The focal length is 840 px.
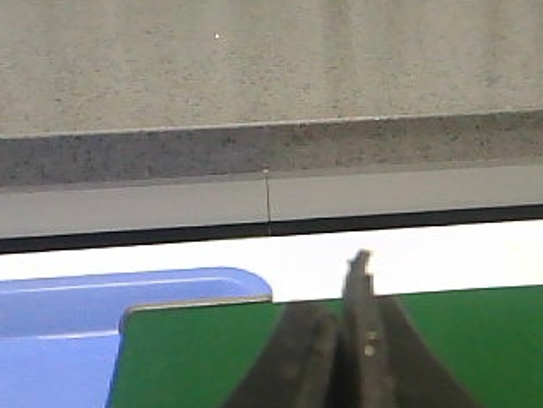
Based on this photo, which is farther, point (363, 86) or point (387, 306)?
point (363, 86)

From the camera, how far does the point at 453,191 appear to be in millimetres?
627

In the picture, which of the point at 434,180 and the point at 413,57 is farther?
the point at 413,57

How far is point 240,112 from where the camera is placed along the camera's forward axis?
0.612 meters

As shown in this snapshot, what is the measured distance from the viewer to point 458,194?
2.063 feet

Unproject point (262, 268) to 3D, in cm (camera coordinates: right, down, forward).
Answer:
(-0.6, 4.5, 59.9)

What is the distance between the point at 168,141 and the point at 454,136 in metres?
0.205

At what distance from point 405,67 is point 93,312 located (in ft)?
1.036

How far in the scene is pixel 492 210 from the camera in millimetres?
639

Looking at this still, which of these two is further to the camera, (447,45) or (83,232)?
(447,45)

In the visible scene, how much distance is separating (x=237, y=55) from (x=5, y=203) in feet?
0.736

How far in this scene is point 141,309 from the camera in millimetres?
454

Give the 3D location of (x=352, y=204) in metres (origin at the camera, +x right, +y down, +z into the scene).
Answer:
(0.061, 0.001, 0.631)

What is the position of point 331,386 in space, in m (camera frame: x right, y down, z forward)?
(0.007, 0.022, 0.102)

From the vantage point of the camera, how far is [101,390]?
502 mm

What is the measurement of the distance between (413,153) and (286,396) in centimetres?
53.0

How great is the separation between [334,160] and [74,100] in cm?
20.2

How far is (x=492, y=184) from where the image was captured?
624mm

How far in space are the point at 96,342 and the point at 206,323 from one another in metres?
0.125

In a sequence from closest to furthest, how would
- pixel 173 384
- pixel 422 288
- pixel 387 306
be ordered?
pixel 387 306, pixel 173 384, pixel 422 288

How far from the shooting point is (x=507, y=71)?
2.167 ft

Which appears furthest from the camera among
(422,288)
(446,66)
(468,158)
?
(446,66)

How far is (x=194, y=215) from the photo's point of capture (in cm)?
63.3
